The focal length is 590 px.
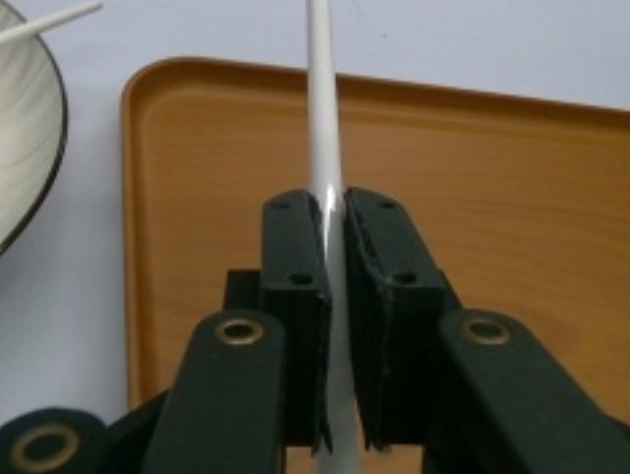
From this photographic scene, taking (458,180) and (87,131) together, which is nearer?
(87,131)

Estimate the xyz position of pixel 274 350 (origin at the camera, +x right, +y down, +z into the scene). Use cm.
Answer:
(-0.5, 1.3, 6.7)

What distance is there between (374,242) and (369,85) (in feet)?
0.626

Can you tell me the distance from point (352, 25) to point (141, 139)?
16.1 centimetres

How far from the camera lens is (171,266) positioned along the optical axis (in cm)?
17.9

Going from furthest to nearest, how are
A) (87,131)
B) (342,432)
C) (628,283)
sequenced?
(628,283)
(87,131)
(342,432)

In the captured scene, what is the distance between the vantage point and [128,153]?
0.187 metres

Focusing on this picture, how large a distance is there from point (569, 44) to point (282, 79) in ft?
0.795

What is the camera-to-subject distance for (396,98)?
0.273 meters

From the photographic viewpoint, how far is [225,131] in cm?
22.7

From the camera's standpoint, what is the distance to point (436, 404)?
0.076 metres

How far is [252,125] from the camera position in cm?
23.3

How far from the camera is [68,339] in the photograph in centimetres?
15.7

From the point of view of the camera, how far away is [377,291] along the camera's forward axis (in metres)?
0.080

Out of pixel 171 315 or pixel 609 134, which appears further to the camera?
pixel 609 134

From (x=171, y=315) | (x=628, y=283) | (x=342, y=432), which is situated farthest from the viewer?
(x=628, y=283)

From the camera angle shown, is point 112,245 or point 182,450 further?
point 112,245

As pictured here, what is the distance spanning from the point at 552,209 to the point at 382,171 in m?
0.081

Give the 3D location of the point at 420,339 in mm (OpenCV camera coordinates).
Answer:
(13, 13, 78)

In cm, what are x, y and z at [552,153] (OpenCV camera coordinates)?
(11.6, -4.2, 29.6)

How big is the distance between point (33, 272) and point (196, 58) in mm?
111

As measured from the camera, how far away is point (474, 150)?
0.905ft

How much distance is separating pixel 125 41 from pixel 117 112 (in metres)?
0.047
